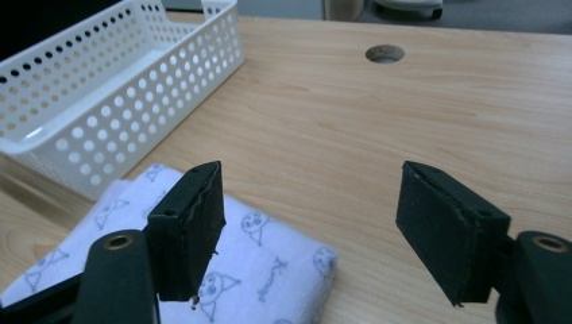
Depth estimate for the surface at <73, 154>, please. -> 24.4 centimeters
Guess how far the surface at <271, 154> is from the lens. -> 28.5 centimeters
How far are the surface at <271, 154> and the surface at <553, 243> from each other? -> 23.5 centimeters
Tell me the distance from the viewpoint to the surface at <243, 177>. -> 27.1 centimeters
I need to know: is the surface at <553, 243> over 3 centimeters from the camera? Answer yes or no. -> Yes
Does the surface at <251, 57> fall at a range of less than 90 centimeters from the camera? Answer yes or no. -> Yes
